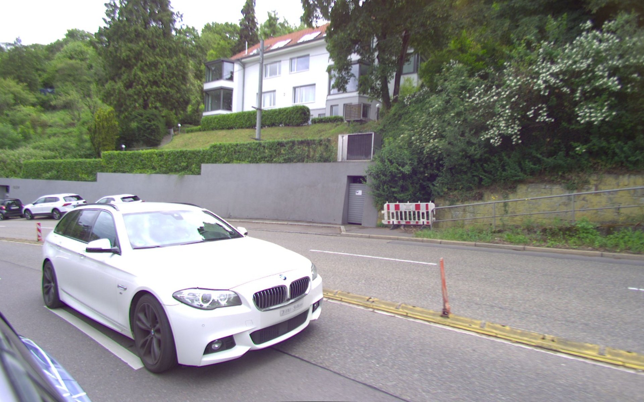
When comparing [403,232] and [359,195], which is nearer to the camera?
[403,232]

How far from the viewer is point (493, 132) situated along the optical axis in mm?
11116

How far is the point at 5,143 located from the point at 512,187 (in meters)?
46.4

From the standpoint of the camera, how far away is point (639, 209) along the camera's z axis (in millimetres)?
9246

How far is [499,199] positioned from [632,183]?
3.41 metres

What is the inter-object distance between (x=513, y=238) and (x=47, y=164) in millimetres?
34098

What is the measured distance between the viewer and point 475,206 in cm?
1208

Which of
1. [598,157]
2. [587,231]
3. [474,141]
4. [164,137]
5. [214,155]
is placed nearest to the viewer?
[587,231]

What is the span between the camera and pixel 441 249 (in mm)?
9148

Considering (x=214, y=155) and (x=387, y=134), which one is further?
(x=214, y=155)

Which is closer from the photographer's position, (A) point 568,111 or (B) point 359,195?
(A) point 568,111

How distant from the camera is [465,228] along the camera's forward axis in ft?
40.2

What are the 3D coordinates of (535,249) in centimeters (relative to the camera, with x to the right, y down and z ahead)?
(562, 123, 860)

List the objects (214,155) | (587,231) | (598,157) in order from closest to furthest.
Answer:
(587,231)
(598,157)
(214,155)

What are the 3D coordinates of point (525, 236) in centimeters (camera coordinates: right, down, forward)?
(591, 101, 947)

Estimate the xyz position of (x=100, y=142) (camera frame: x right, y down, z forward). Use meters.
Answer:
(-20.29, -5.25, 31.36)

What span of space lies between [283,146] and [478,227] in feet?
36.7

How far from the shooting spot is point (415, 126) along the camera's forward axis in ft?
52.2

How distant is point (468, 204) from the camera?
35.8ft

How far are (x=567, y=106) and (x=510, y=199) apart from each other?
3.19 m

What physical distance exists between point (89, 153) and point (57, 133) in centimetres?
1519

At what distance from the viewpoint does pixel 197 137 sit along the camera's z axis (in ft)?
104

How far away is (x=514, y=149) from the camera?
40.7 feet
